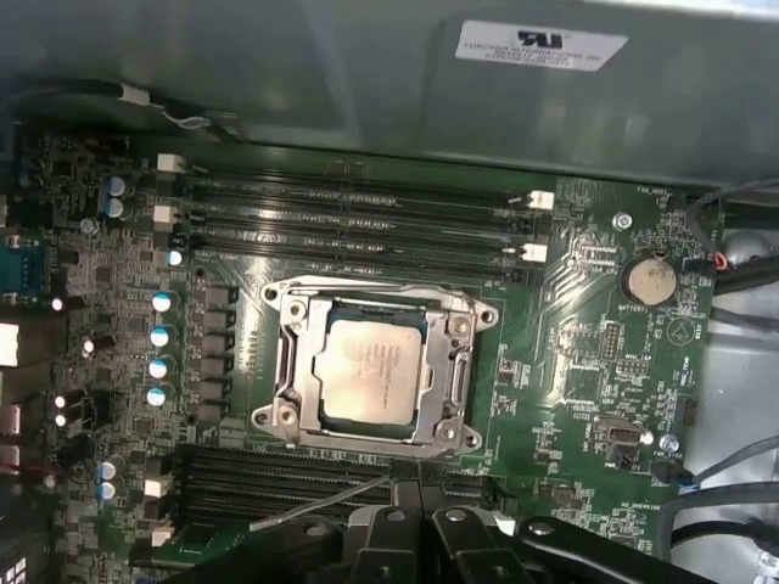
Does moving the green motherboard @ [584, 353] to the image centre require increasing its x-coordinate?
Answer:
No.
Which side of the cpu, left or right in the camera view, faces away from the coin battery @ [648, 280]?
Answer:
Left.
Tracing a straight line with your finger from the coin battery @ [648, 280] toward the cpu, do you move left or right?
Answer:
Left.
